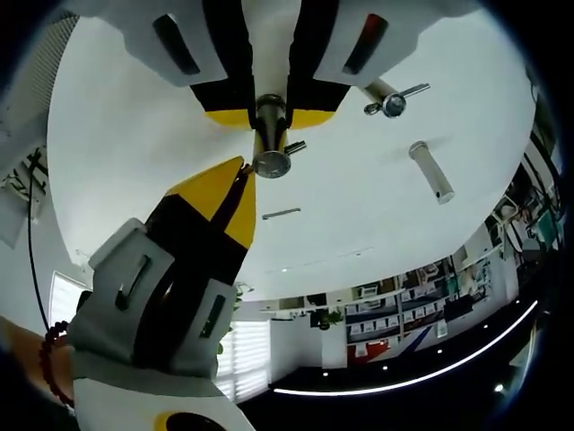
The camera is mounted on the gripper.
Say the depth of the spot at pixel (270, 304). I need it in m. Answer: Approx. 3.01 m.
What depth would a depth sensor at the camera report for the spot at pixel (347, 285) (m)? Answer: Approx. 0.83 m.
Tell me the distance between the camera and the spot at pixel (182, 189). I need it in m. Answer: Approx. 0.08 m.
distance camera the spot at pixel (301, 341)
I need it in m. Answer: Approx. 4.54 m.
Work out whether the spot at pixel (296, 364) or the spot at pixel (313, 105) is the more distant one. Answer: The spot at pixel (296, 364).
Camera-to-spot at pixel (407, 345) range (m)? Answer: Approx. 3.11 m.
